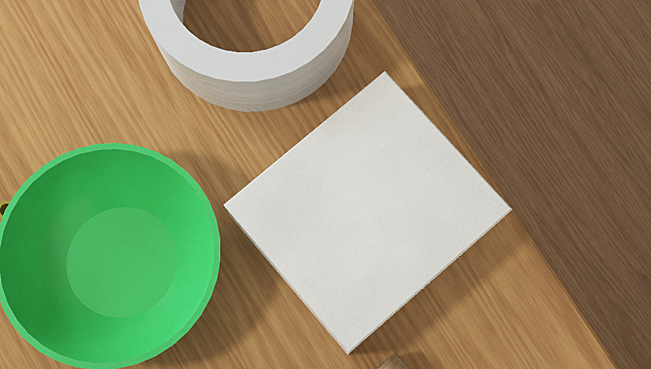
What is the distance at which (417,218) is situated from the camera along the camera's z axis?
1.363 ft

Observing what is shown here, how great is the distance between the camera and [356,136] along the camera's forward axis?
424 mm

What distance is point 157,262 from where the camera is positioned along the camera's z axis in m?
0.441

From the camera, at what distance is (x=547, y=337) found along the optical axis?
43.7cm

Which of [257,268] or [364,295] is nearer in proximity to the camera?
[364,295]

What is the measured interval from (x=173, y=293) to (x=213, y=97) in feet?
0.327

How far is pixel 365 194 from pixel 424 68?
3.087 feet

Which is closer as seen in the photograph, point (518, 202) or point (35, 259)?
point (35, 259)

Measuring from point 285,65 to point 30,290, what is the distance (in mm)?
162

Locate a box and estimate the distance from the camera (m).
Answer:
(366, 211), 0.416 m

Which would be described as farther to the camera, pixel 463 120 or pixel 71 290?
pixel 463 120

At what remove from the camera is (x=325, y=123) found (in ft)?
1.396

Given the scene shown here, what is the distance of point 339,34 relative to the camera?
42.5 cm

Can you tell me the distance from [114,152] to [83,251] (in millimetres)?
55

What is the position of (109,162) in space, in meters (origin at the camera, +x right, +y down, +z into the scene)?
(-0.105, -0.011, 0.431)

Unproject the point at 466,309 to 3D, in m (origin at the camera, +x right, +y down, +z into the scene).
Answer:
(0.070, 0.062, 0.440)

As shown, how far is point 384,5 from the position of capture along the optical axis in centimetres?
135.4

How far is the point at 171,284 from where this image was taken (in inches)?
17.28
